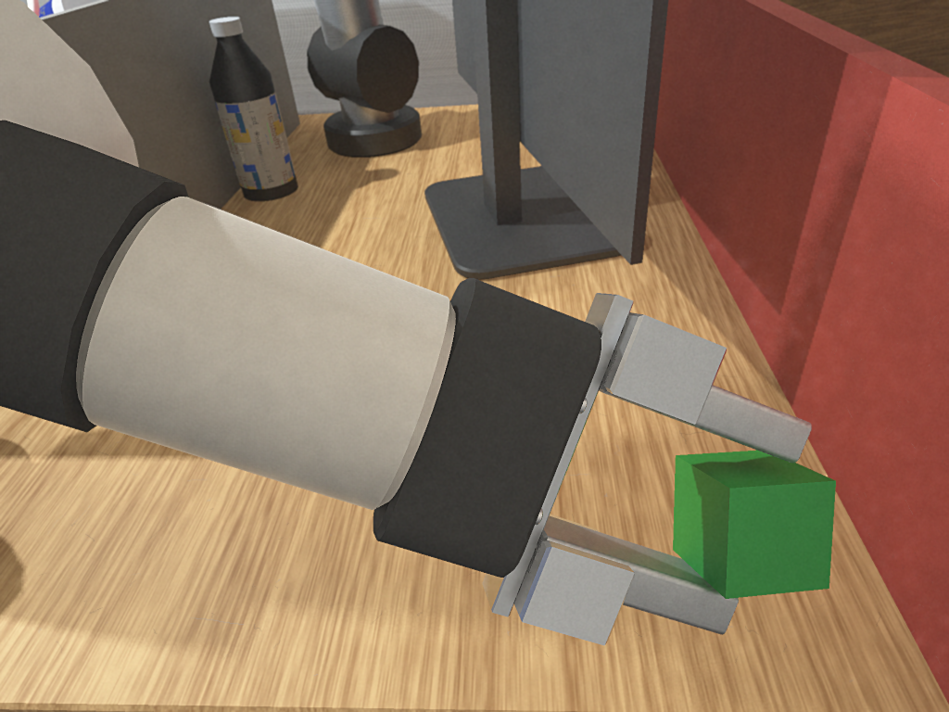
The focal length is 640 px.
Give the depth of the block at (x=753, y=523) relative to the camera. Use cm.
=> That's 18.7 cm.
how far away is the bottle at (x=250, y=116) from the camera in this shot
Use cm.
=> Roughly 67.9 cm.
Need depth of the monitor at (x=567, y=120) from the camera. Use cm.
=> Around 44.7 cm.
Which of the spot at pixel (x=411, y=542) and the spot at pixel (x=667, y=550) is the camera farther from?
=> Farther: the spot at pixel (x=667, y=550)
